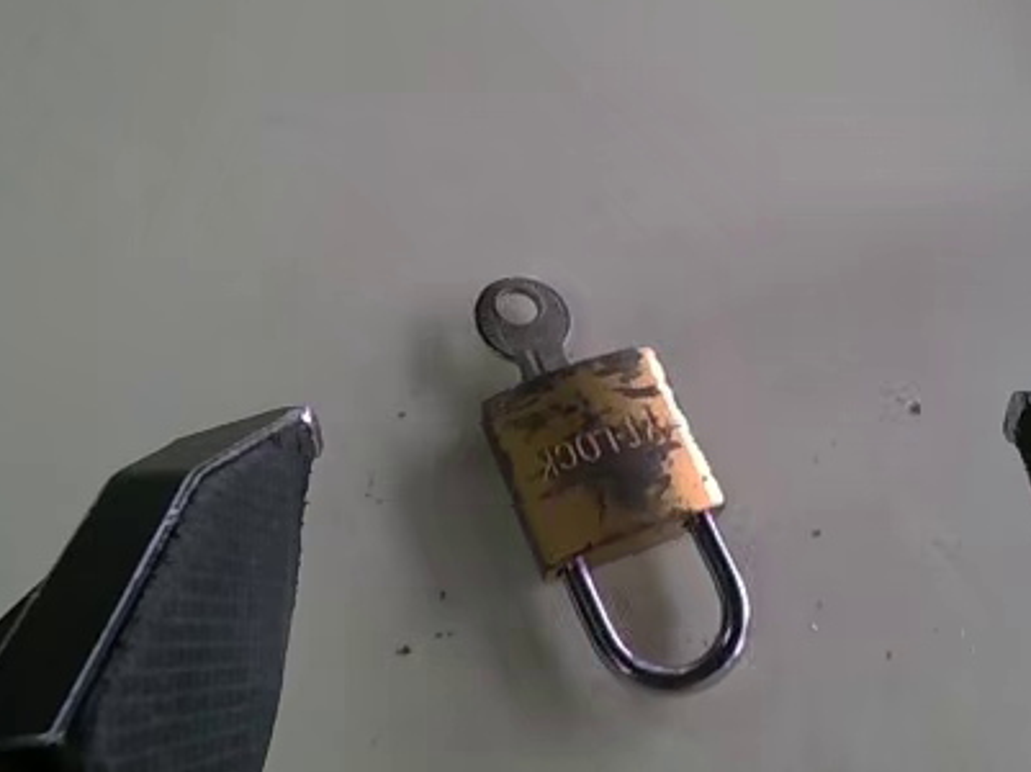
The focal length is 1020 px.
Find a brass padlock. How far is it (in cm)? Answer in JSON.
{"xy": [600, 459], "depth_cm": 12.1}
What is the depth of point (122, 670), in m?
0.06
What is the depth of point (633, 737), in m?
0.11
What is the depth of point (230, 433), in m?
0.09
